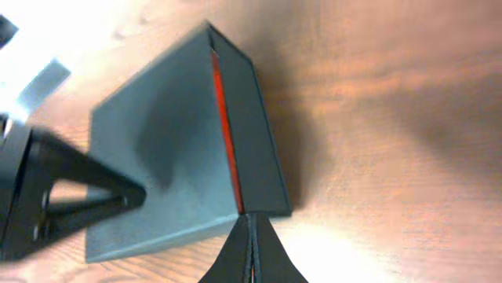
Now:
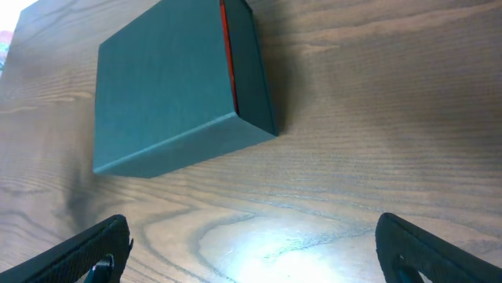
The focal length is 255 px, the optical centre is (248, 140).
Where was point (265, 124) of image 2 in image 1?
[277, 205]
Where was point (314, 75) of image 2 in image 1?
[330, 136]
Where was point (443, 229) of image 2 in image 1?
out of view
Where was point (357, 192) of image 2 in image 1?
out of view
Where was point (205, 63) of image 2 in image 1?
[200, 144]
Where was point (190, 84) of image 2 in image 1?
[184, 169]
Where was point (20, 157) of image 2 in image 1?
hidden
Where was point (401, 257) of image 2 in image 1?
on the gripper
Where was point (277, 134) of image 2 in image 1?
[292, 210]
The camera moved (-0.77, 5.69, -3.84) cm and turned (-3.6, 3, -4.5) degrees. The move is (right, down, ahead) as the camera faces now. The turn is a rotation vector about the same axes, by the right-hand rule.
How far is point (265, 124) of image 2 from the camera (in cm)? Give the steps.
Same point in image 1: (277, 205)
Lens distortion: small
Corrected for the turn = (277, 205) rotated by (3.6, -3, 4.5) degrees = (259, 189)
Parallax in y = 189 - 124 = 65 px
Pixels from centre = 189 - 140 = 49 px
Depth = (focal length * move down - pixels from centre * move ahead) / parallax = (255 * 5.69 - 49 * (-3.84)) / 65 = (1450.95 - (-188.16)) / 65 = 1639.11 / 65 = 25.2 cm
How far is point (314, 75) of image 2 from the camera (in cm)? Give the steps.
Same point in image 1: (330, 136)
Lens distortion: small
Corrected for the turn = (330, 136) rotated by (3.6, -3, 4.5) degrees = (316, 126)
Parallax in y = 126 - 75 = 51 px
Pixels from centre = 126 - 140 = -14 px
Depth = (focal length * move down - pixels from centre * move ahead) / parallax = (255 * 5.69 - (-14) * (-3.84)) / 51 = (1450.95 - 53.76) / 51 = 1397.19 / 51 = 27.4 cm
